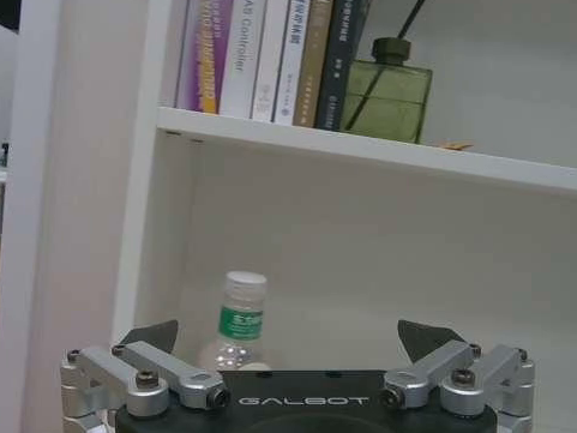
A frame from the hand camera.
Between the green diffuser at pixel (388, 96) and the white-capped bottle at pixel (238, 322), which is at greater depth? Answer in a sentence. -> Of the green diffuser at pixel (388, 96) and the white-capped bottle at pixel (238, 322), the more remote from the camera is the green diffuser.
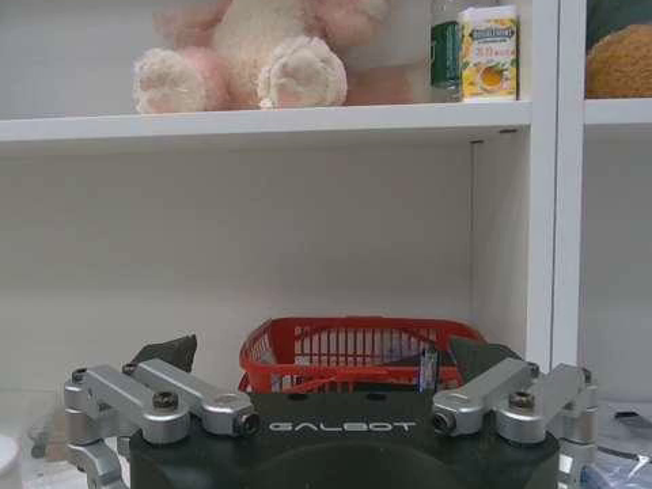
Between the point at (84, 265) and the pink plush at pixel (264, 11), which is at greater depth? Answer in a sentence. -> Of the point at (84, 265) and the pink plush at pixel (264, 11), the more remote from the camera is the point at (84, 265).
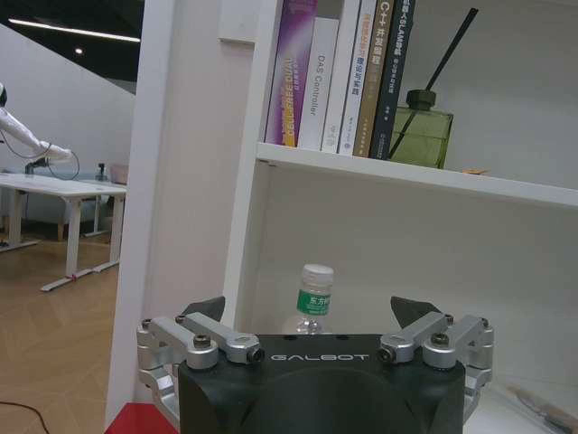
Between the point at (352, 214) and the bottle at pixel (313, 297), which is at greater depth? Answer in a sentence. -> Of the point at (352, 214) and the bottle at pixel (313, 297), the more remote from the camera is the point at (352, 214).
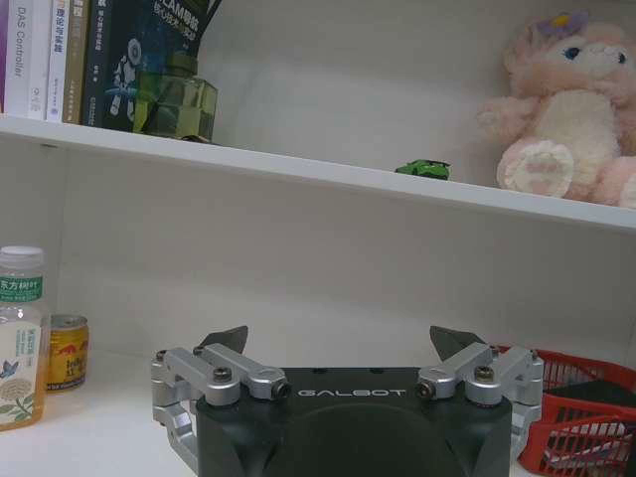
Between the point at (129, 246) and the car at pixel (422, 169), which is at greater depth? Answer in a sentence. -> Of the point at (129, 246) and the car at pixel (422, 169), the more remote from the camera is the point at (129, 246).
